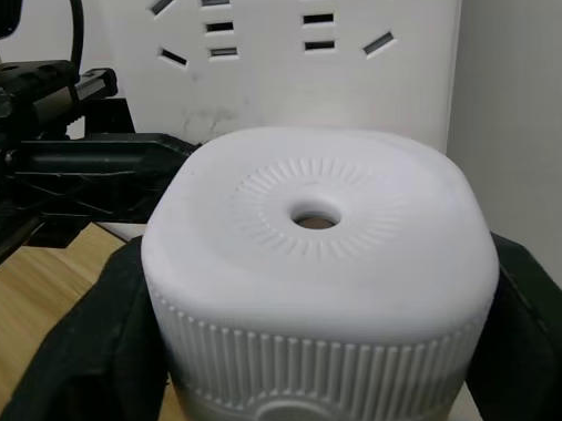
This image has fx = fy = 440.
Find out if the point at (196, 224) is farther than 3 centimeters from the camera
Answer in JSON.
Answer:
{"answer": true}
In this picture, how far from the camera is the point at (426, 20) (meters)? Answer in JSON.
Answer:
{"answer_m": 0.094}
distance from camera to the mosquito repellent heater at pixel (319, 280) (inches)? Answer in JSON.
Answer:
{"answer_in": 2.4}
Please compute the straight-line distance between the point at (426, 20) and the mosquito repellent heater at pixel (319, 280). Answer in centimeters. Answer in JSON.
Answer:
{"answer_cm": 6.7}
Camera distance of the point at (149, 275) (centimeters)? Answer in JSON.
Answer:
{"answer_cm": 6.5}
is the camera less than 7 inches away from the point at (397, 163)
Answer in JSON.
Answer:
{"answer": true}
